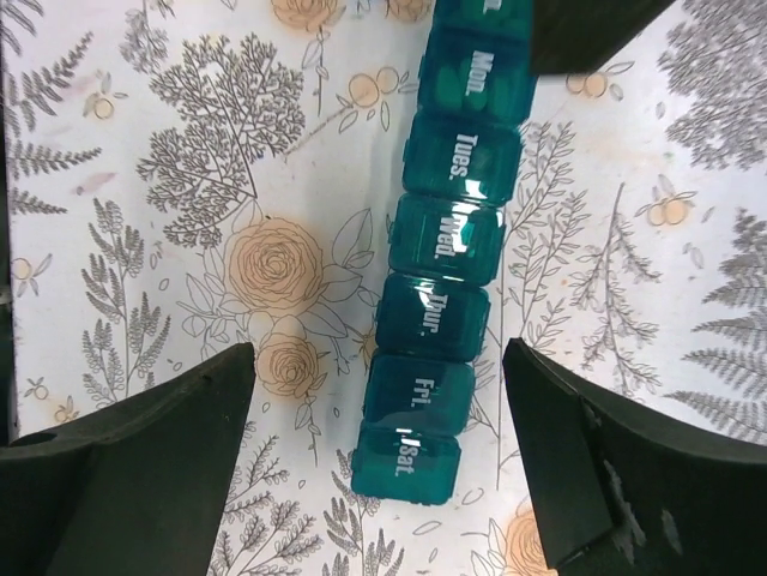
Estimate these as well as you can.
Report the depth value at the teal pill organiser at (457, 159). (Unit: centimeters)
16.4 cm.
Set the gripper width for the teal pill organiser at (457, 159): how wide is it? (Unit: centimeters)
2.7 cm.
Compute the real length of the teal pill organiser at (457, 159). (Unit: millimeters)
40 mm.
